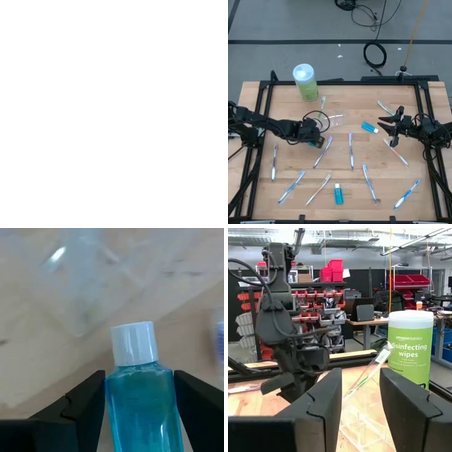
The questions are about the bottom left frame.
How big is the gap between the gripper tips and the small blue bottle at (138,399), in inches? My estimate: 0.7 in.
